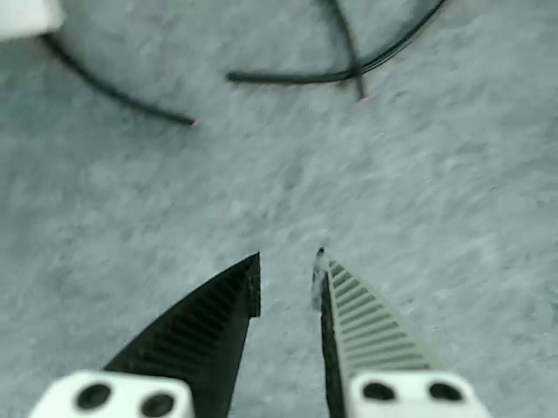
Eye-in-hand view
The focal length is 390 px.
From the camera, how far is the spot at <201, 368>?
85mm
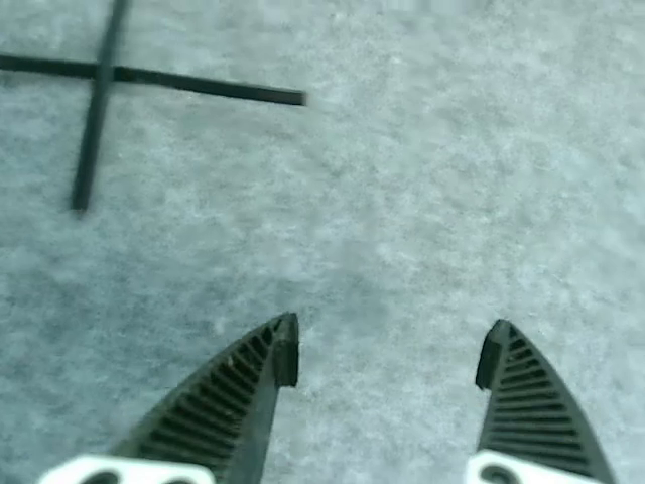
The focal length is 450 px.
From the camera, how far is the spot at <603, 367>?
166mm
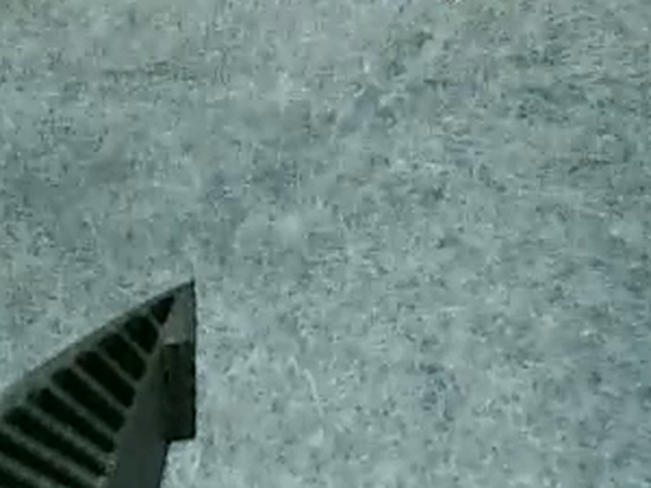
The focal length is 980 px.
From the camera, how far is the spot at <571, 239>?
223mm
